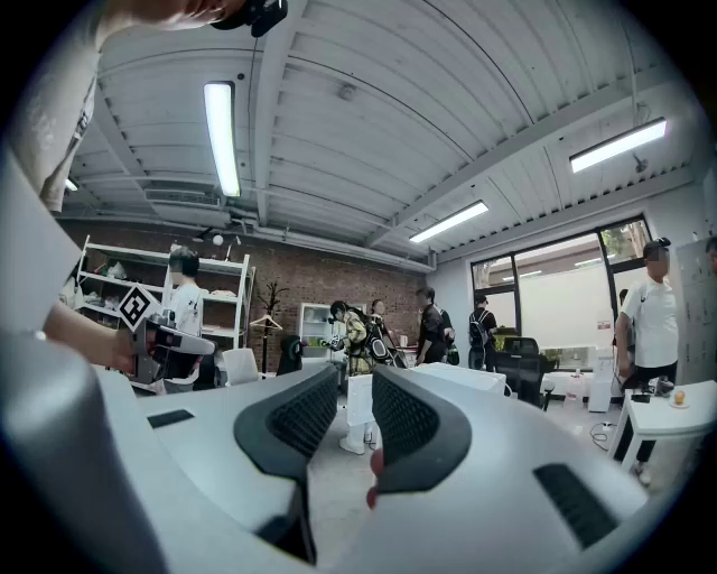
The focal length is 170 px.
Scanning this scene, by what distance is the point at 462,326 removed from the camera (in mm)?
3404

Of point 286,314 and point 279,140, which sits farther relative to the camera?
point 286,314

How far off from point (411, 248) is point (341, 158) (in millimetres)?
2725

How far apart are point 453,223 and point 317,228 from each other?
7.741 ft

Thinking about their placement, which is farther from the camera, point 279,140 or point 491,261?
point 491,261

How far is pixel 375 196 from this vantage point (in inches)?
86.84

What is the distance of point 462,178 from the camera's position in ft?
4.997

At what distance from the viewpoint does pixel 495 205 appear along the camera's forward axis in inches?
78.74

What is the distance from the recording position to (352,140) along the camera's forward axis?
1375mm

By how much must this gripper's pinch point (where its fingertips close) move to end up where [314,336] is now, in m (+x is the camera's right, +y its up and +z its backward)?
(-0.680, -0.749, -2.364)

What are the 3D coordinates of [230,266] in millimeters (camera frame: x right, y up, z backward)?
(-1685, 235, -1895)

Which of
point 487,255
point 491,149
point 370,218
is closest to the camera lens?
point 491,149

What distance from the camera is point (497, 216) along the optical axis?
2239mm

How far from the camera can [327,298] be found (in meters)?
3.131

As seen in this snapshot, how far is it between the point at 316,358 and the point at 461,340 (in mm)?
3089

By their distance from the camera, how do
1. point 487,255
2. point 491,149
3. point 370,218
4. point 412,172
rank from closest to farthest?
point 491,149 < point 412,172 < point 370,218 < point 487,255

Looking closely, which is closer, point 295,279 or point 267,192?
point 267,192

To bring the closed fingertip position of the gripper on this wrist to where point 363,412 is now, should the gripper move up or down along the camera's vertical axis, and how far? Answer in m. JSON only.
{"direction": "down", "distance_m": 0.585}

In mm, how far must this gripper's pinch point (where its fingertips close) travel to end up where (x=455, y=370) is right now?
955

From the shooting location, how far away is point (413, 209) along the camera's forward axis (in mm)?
2225

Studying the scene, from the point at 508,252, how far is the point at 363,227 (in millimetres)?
3014

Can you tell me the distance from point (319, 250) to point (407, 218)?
1.733 m

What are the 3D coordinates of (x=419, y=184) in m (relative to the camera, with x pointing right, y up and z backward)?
(0.760, 1.262, -1.895)

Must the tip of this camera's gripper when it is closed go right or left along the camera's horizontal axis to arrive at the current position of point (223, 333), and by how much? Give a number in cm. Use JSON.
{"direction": "left", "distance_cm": 168.7}

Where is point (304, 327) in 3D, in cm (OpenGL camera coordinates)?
(-82.7, -65.5, -242.9)

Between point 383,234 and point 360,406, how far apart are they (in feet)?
8.680

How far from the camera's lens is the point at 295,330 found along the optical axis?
109.29 inches
